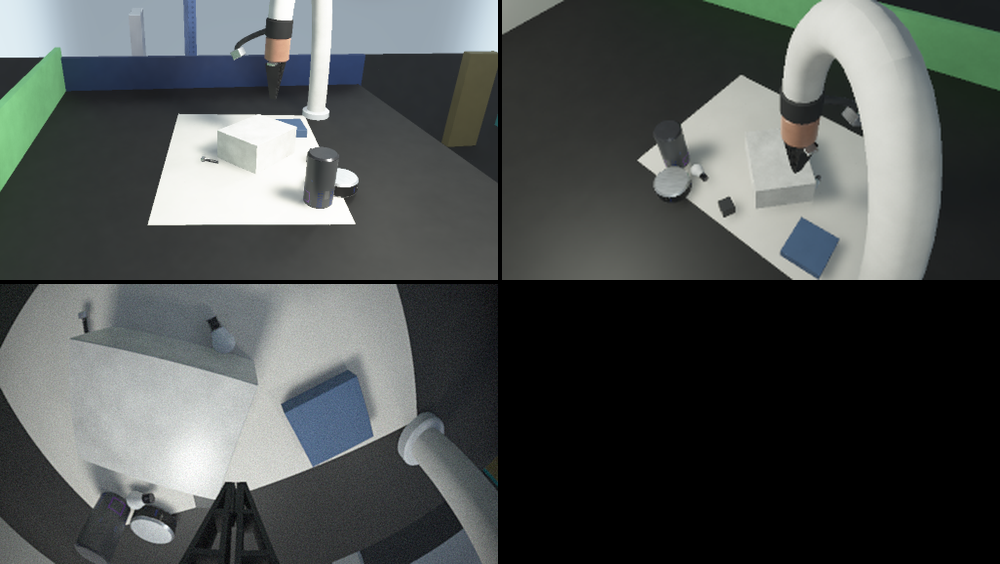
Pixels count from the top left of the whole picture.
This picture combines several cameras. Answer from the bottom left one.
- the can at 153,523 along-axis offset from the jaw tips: 4 in.
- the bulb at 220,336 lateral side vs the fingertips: Left.
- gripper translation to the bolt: Left 7 in, up 4 in, forward 5 in.
